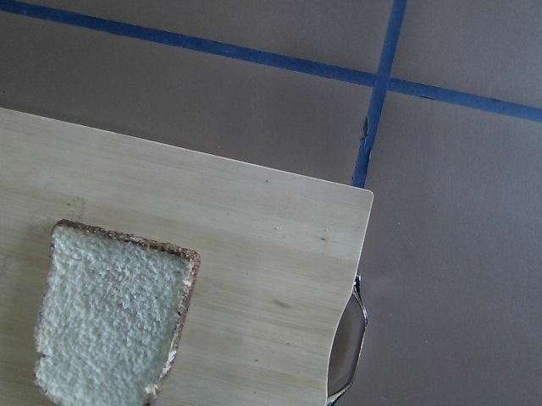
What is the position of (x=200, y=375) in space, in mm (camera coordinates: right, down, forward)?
(-56, 136, 305)

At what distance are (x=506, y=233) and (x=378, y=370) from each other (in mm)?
148

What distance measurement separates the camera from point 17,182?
307 mm

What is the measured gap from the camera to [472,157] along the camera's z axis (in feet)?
1.012

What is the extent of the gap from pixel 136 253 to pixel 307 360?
15.5 cm

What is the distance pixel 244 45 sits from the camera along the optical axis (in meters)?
0.310

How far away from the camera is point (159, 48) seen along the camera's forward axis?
0.312m

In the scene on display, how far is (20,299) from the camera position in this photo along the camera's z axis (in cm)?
30.8

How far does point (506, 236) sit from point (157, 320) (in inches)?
11.07

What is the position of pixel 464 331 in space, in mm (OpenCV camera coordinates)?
(153, 103, 312)

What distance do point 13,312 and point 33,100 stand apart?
0.558 feet

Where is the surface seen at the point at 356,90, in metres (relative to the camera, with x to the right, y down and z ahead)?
(0.067, -0.088, 0.309)

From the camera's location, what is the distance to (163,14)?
1.021 feet

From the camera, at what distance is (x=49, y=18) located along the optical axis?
0.313m

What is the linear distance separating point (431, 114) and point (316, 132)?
0.091 m

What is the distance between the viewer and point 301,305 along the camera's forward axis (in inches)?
11.91

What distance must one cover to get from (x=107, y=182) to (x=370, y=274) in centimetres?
21.9

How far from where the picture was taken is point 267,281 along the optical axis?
0.303m
